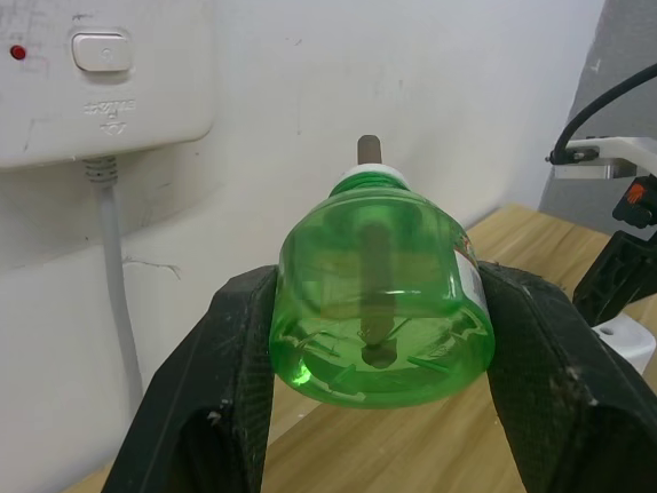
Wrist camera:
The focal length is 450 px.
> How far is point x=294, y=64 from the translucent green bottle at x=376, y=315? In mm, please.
Estimated: 205mm.
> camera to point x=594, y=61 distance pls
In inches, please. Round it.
Roughly 26in from the viewpoint.
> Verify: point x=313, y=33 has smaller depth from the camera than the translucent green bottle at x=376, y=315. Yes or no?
No
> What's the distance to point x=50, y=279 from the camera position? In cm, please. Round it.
Its depth is about 19cm.
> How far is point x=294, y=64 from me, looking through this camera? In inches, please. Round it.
Its depth is about 10in.
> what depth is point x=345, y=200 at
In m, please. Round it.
0.09m from the camera.
